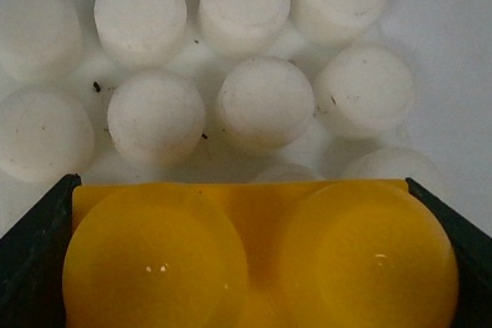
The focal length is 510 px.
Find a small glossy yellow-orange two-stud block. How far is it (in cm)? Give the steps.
Position in the image: (188, 276)
Opposite edges: (64, 281), (457, 275)
Apparent span = sqrt((457 - 64)^2 + (281 - 275)^2) = 393 px
Real span: about 5.6 cm
Distance = focal length * real span / apparent span = 510 * 5.6 / 393 = 7.3 cm
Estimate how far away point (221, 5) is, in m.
0.147
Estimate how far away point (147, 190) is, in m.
0.075
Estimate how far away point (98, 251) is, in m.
0.070
